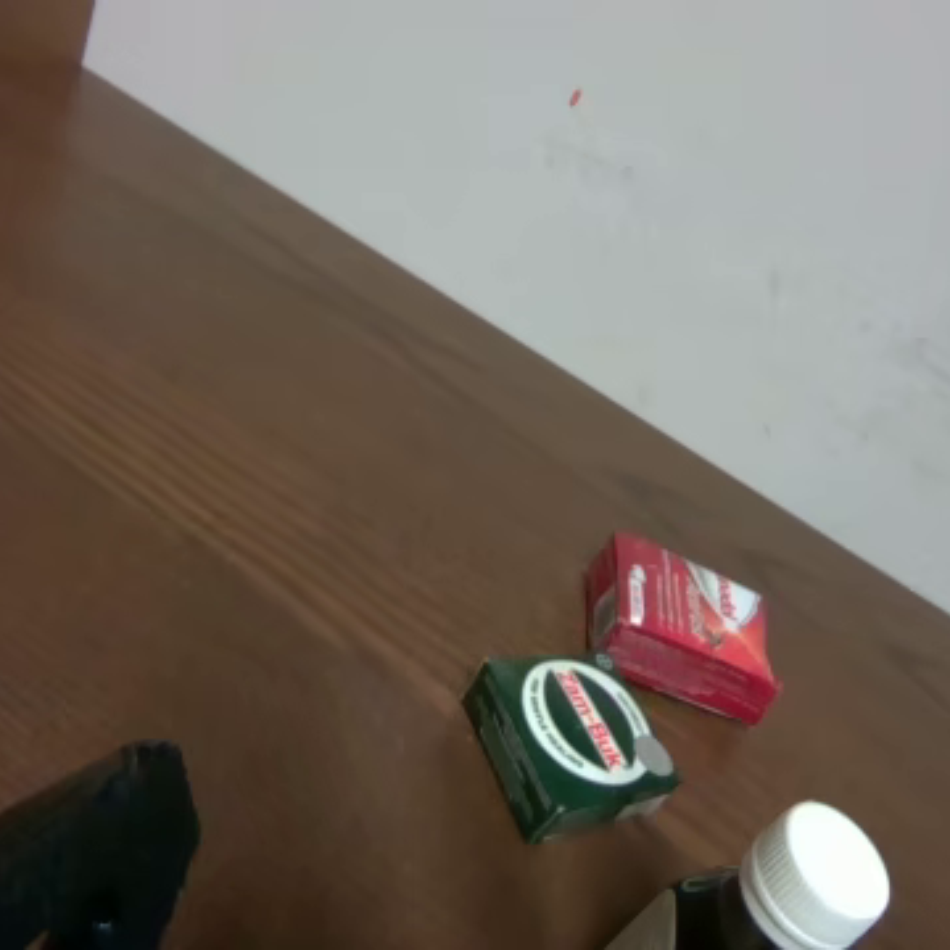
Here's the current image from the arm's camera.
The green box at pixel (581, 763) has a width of 6 centimetres.
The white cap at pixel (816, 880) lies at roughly 19 centimetres from the camera.
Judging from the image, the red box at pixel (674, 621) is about 10 centimetres long.
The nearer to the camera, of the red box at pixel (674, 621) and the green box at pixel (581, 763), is the green box.
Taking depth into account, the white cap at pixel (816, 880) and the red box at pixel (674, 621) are 19 centimetres apart.
